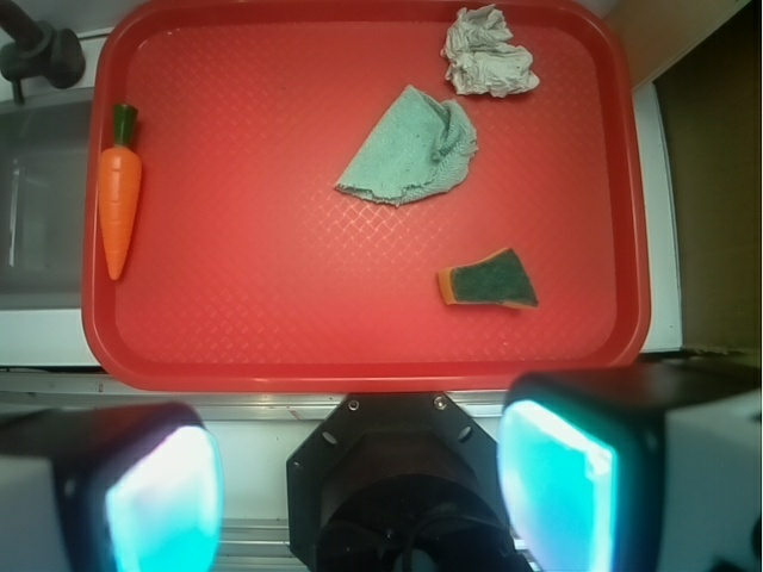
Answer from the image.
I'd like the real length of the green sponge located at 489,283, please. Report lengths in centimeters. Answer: Somewhere around 6.0 centimeters.
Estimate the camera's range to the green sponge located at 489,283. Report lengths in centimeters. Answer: Somewhere near 25.9 centimeters.
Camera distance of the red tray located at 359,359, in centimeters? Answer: Estimated at 28.4 centimeters.
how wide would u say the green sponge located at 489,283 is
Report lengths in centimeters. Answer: About 3.2 centimeters across.
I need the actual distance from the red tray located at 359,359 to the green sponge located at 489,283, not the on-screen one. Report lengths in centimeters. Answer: Around 10.5 centimeters, point to point.
